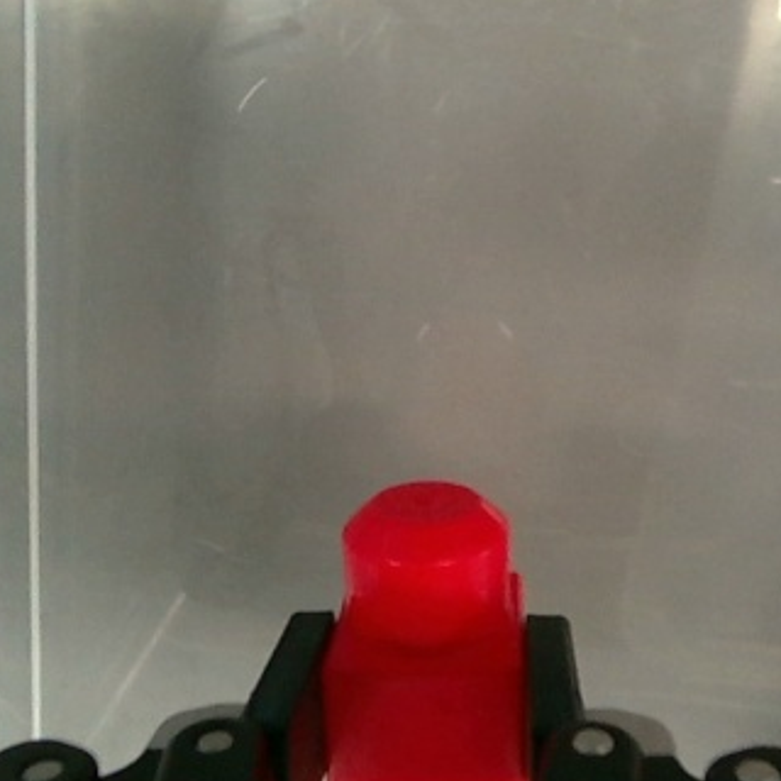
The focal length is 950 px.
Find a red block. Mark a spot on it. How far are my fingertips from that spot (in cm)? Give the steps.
Where the fingertips would meet: pixel (426, 707), depth ≈ 16.4 cm
Red block: pixel (425, 682), depth ≈ 13.7 cm
Forward = object depth - fingertip depth = 13.7 - 16.4 = -2.7 cm
Right of the fingertips ≈ 0.2 cm
Down from the fingertips ≈ -1.4 cm
Total distance = sqrt(forward^2 + right^2 + down^2) = sqrt((-2.7)^2 + 0.2^2 + (-1.4)^2) = 3.0 cm
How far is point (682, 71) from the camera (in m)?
0.172
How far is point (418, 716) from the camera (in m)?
0.138
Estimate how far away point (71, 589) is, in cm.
21.4
